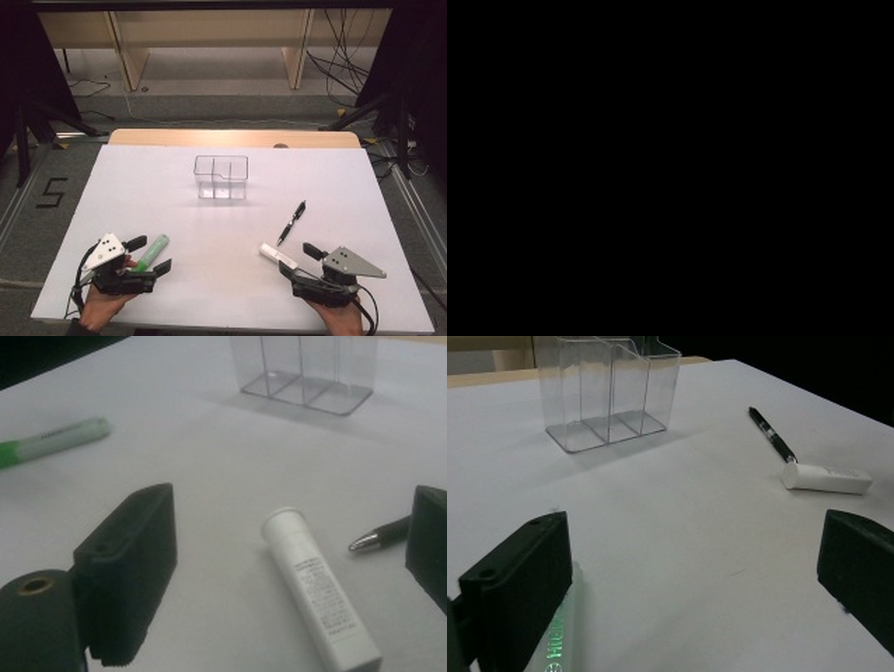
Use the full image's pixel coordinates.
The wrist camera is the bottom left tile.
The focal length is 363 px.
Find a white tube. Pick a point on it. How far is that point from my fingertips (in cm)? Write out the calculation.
Where the fingertips would meet: pixel (287, 503), depth ≈ 11.2 cm
White tube: pixel (322, 599), depth ≈ 15.9 cm
Forward = object depth - fingertip depth = 15.9 - 11.2 = 4.7 cm
Right of the fingertips ≈ 2.0 cm
Down from the fingertips ≈ 4.5 cm
Distance = √(forward² + right² + down²) = √(4.7² + 2.0² + 4.5²) = 6.8 cm
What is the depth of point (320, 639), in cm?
15.1
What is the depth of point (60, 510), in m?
0.268
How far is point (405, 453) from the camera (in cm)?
26.7
